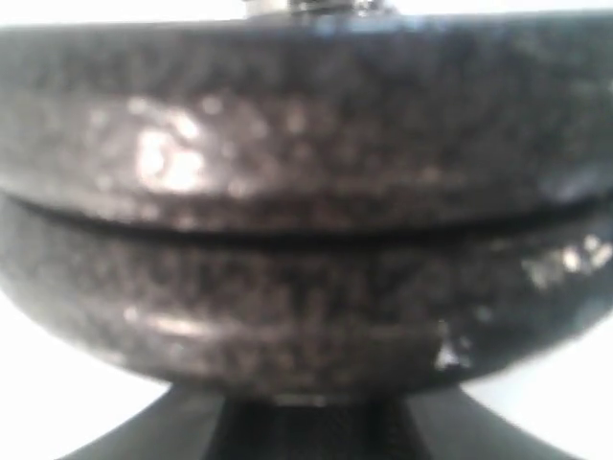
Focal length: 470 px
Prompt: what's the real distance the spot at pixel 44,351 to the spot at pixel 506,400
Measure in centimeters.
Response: Just about 19.5 cm.

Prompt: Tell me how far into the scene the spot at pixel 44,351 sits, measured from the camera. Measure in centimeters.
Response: Looks like 19.6 cm.

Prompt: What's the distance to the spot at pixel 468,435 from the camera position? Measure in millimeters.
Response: I'd say 62 mm.

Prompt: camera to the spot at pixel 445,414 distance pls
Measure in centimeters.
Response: Roughly 6.7 cm from the viewpoint.

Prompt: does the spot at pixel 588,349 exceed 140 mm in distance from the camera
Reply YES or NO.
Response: YES.

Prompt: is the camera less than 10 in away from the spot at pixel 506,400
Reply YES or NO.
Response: YES.

